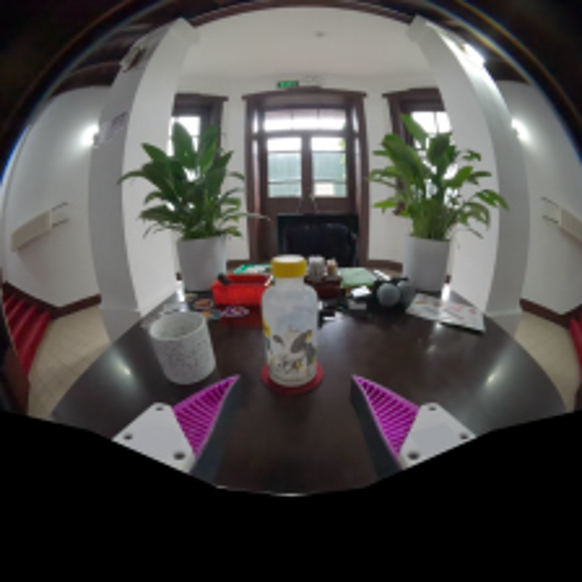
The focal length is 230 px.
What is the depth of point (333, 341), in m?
0.390
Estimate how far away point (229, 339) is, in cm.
40.6
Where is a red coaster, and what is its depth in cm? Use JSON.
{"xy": [266, 378], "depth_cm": 30.0}
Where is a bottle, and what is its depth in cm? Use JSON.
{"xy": [289, 307], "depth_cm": 24.7}
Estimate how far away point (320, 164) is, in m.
3.232
